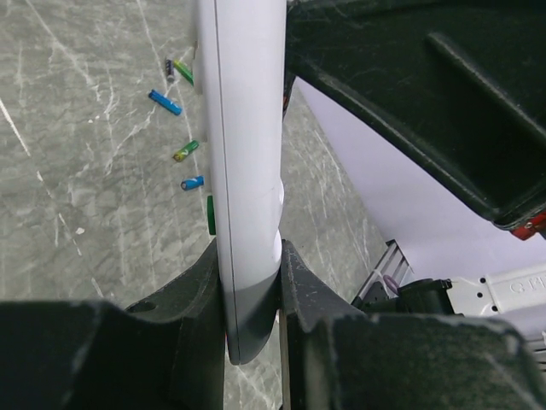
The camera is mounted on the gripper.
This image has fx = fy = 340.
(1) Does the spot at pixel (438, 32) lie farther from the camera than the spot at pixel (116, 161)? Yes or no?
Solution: No
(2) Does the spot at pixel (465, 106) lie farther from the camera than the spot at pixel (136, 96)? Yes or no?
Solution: No
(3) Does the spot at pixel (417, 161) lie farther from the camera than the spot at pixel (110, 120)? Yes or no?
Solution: No
